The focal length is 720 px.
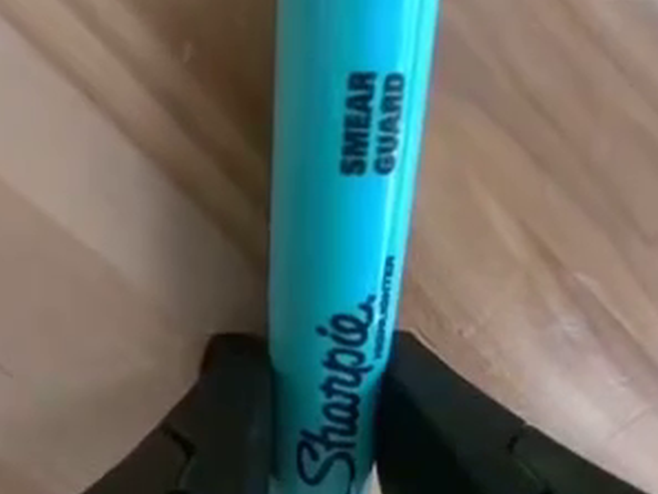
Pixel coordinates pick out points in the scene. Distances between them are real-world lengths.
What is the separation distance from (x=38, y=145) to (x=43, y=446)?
4.2cm

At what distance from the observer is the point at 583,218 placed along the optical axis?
3.76 inches

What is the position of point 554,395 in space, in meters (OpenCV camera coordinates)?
(0.031, 0.021, 0.105)

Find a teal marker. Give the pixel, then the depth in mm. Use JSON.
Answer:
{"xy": [353, 129], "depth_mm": 76}

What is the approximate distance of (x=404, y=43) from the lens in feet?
0.24

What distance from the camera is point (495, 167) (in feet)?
0.30

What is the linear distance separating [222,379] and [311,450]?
0.01 metres

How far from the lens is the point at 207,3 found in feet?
0.26

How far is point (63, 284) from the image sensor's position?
0.286ft

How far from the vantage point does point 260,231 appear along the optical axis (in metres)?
0.09

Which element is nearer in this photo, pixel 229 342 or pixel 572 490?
pixel 572 490

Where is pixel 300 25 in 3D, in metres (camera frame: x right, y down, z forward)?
(-0.003, -0.023, 0.073)

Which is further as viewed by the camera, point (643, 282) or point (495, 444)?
point (643, 282)

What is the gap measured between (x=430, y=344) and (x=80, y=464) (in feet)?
0.17

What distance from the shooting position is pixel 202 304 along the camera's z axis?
91mm

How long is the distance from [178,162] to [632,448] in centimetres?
7.9

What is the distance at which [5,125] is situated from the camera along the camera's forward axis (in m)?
0.08
